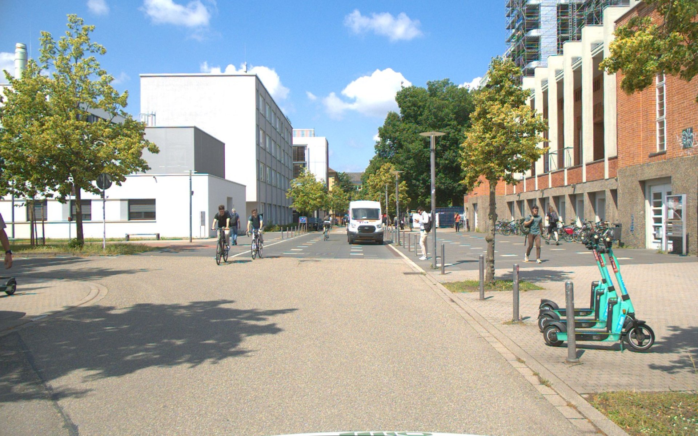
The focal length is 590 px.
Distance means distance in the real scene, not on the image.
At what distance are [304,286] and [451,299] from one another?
10.8 feet

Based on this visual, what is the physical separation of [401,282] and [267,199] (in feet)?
184

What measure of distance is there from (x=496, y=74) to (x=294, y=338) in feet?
25.6

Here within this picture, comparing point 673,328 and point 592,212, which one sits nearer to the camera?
point 673,328

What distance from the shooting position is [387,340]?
23.9 ft

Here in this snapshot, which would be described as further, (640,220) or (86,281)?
(640,220)

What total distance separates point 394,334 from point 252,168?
55.8 m

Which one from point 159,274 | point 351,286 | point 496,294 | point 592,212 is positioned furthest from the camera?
point 592,212

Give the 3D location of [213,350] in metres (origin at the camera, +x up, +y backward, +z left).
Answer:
(-1.48, -6.72, 1.62)

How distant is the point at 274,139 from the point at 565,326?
71277 millimetres

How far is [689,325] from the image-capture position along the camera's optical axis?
302 inches

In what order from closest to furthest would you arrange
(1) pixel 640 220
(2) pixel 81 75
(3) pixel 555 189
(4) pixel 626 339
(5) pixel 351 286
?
(4) pixel 626 339 → (5) pixel 351 286 → (1) pixel 640 220 → (2) pixel 81 75 → (3) pixel 555 189

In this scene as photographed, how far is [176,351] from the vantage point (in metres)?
6.57

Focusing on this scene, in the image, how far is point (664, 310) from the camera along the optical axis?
28.7 ft

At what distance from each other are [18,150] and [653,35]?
22.5m

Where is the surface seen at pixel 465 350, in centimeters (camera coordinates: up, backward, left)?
(-149, -675, -127)

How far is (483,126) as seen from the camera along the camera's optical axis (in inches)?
491

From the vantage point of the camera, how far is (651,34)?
176 inches

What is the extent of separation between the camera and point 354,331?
7842mm

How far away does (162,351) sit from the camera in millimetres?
6546

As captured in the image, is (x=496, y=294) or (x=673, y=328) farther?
(x=496, y=294)

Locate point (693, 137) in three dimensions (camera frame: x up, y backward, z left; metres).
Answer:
(2.38, -18.95, -10.95)

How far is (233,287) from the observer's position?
12368mm
